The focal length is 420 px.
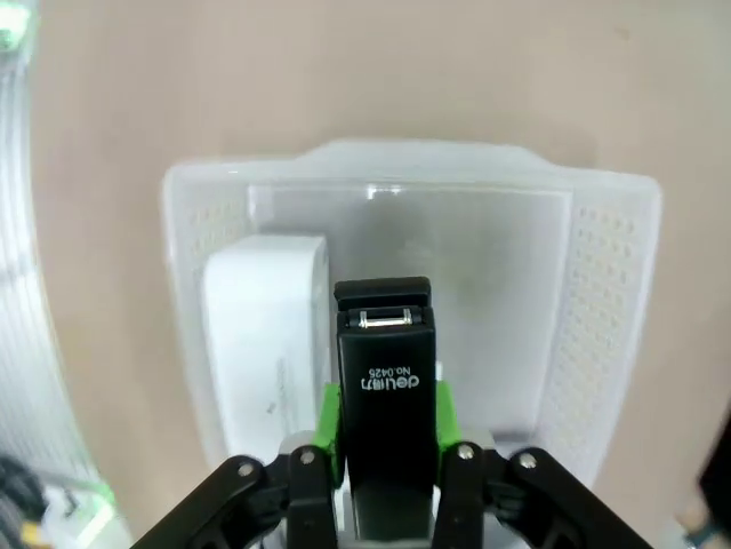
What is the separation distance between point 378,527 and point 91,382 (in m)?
0.281

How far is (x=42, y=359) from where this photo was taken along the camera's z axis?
29.7 centimetres

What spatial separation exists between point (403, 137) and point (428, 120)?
0.016 m

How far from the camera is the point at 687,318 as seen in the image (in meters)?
0.205

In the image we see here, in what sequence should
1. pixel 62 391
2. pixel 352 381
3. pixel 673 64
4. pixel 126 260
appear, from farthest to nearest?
pixel 62 391, pixel 126 260, pixel 673 64, pixel 352 381

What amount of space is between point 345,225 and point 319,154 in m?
0.041

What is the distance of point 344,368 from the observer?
4.65 inches

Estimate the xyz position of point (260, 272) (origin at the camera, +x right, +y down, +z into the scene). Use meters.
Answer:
(-0.040, -0.006, 0.166)

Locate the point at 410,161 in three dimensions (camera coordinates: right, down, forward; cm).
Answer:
(2.7, -6.5, 20.9)

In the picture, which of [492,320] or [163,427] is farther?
[163,427]

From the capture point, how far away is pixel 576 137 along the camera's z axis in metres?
0.191

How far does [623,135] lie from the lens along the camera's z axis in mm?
185

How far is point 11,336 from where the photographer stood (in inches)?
11.76

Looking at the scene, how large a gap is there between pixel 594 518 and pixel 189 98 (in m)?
0.265

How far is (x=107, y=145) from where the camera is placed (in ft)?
0.756

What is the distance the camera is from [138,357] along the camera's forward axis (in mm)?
274

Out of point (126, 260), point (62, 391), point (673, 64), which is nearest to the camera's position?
point (673, 64)

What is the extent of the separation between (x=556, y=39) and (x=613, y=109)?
4.9 cm

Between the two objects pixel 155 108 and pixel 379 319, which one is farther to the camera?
pixel 155 108

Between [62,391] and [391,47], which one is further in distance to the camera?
[62,391]

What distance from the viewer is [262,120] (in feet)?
0.702

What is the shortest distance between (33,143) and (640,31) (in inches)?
16.42

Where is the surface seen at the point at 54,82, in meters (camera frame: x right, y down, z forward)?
(-0.225, -0.151, 0.221)
